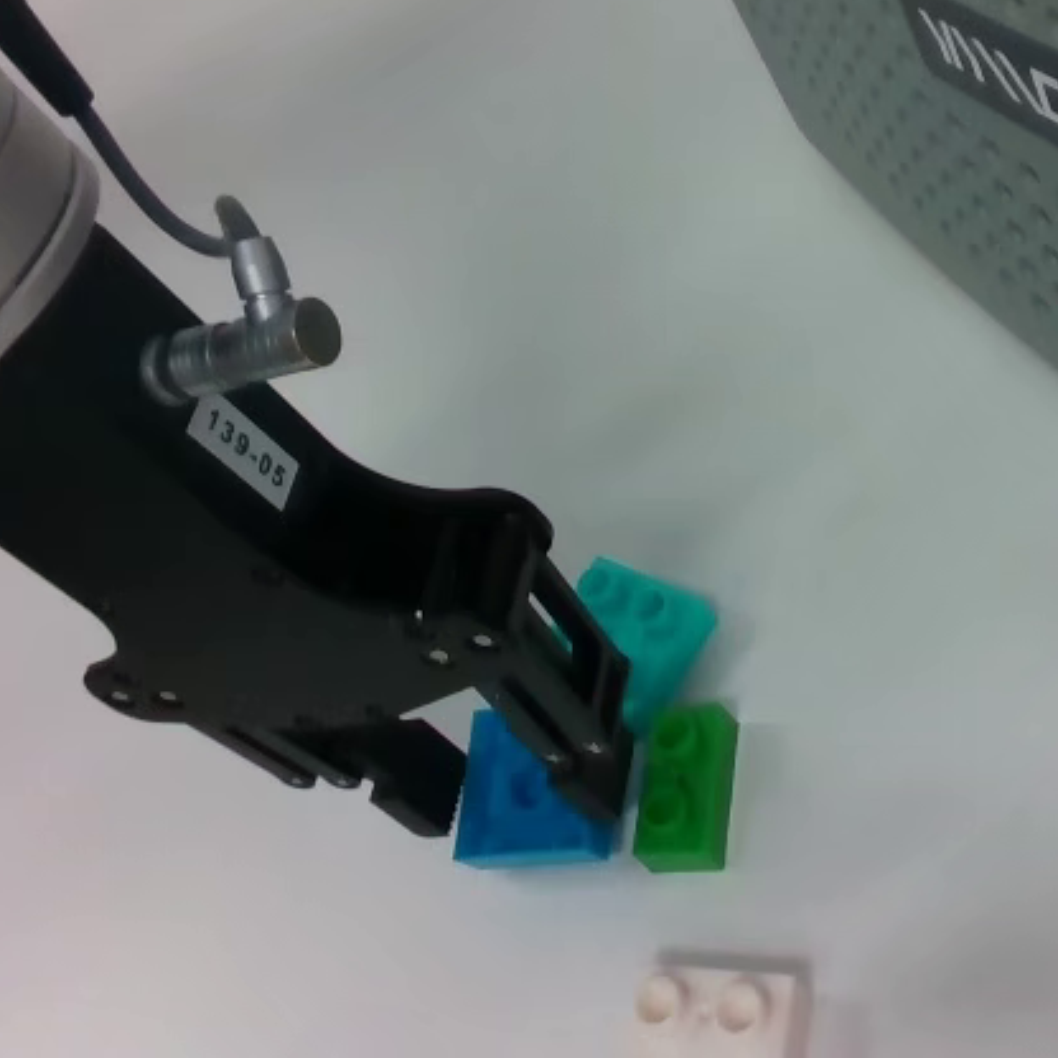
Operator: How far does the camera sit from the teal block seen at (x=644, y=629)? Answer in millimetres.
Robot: ~323 millimetres
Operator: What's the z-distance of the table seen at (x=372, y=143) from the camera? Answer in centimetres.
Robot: ~48.9 centimetres
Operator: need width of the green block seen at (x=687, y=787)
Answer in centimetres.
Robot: ~1.8 centimetres
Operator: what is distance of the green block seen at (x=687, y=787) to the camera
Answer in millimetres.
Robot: ~298 millimetres
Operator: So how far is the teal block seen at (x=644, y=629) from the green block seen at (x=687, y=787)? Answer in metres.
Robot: ~0.039 metres
